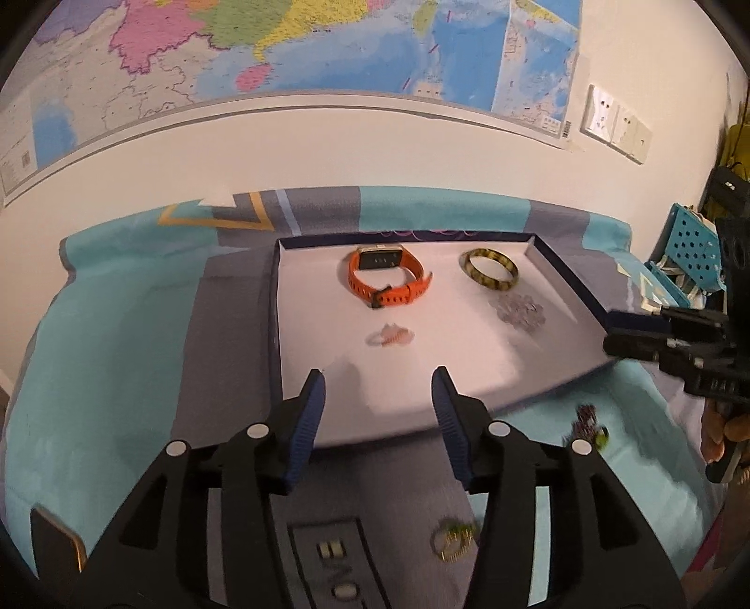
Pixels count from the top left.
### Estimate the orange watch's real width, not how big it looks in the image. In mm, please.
68 millimetres.

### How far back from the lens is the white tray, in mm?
181 millimetres.

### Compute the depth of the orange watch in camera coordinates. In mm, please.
259 millimetres.

